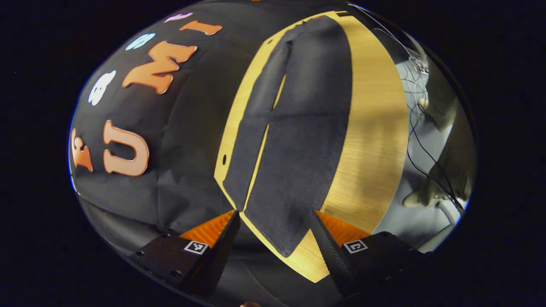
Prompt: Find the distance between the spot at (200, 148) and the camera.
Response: around 68.8 centimeters

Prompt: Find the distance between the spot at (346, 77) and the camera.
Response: around 17.8 centimeters

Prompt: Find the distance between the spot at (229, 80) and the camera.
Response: around 63.9 centimeters

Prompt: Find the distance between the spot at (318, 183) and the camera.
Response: around 20.5 centimeters

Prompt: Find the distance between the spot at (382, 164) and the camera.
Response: around 12.7 centimeters

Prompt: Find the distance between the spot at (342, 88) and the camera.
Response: around 18.5 centimeters

